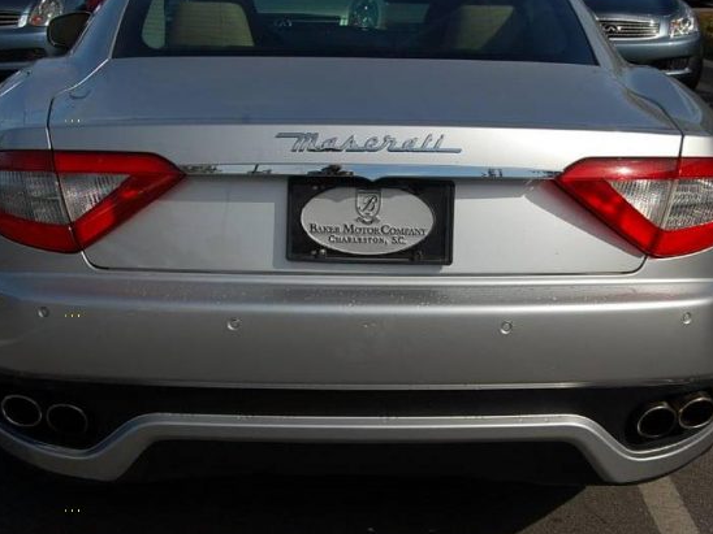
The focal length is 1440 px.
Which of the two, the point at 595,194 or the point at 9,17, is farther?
the point at 9,17

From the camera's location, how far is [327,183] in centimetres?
325

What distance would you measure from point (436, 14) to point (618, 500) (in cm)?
153

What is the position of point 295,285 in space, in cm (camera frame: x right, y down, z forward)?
(-14, 4, 324)

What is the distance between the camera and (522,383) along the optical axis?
328 cm

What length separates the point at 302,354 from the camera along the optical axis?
322cm

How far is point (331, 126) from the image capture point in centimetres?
325

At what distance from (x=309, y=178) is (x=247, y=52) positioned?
35.6 inches

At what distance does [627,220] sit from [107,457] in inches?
52.5

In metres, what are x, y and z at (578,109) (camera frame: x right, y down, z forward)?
(0.53, -0.38, 3.47)

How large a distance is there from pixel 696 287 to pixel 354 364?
2.73ft

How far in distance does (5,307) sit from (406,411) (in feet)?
3.14

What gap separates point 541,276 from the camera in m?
3.30

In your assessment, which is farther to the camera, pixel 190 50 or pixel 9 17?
pixel 9 17

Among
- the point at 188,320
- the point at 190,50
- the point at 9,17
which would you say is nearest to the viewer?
the point at 188,320

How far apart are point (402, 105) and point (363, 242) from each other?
349 millimetres

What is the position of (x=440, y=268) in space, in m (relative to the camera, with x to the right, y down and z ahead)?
(0.19, 0.00, 3.28)

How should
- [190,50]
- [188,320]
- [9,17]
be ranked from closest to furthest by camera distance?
[188,320] < [190,50] < [9,17]

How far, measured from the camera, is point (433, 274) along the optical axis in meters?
3.28

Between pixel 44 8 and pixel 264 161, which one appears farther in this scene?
pixel 44 8

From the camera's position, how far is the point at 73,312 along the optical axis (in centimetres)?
325

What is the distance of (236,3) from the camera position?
4.33 m

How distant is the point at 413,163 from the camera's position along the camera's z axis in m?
3.22
